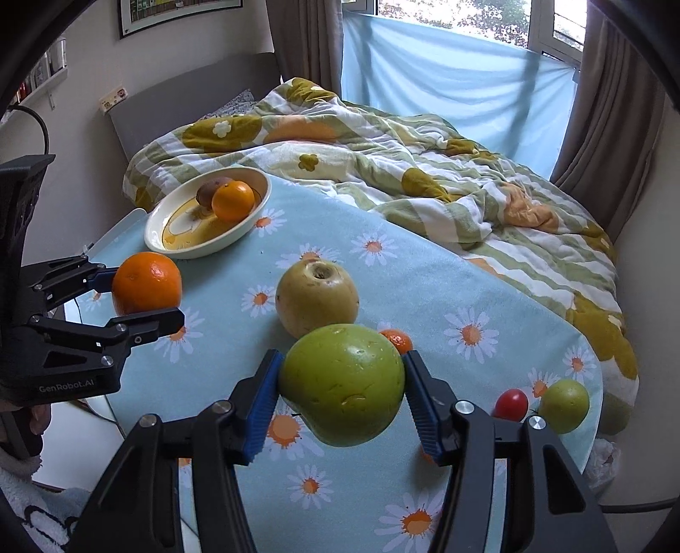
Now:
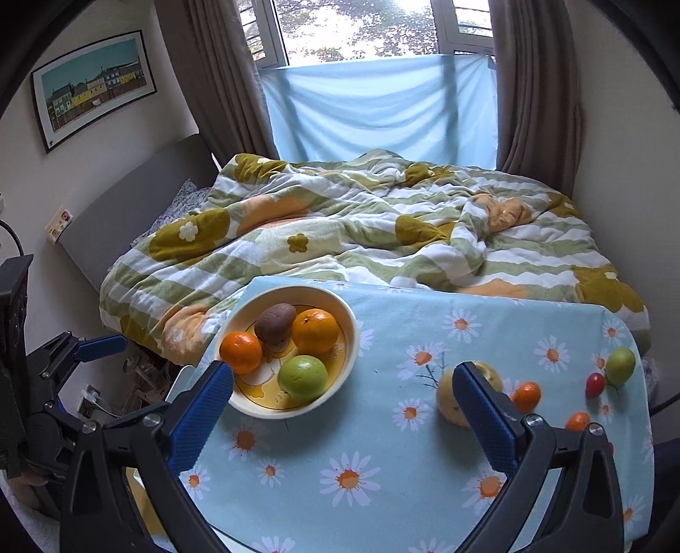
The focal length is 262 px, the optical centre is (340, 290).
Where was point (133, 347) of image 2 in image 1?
hidden
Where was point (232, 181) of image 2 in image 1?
[282, 98]
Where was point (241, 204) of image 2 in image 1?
[276, 117]
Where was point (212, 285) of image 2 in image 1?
hidden
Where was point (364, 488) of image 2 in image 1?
[182, 346]
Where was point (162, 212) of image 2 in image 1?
[212, 110]
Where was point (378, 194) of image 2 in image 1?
[410, 149]
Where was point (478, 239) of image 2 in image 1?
[485, 219]
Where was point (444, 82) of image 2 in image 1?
[523, 77]
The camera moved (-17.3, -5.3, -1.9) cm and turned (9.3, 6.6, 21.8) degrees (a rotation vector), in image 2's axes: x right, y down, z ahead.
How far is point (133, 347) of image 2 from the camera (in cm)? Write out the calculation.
Same point in image 1: hidden, so can't triangulate
Estimated depth ≈ 95.0 cm
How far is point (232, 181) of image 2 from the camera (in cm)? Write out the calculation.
Same point in image 1: (282, 98)
Lens distortion: too large to triangulate
Estimated depth ≈ 101.2 cm
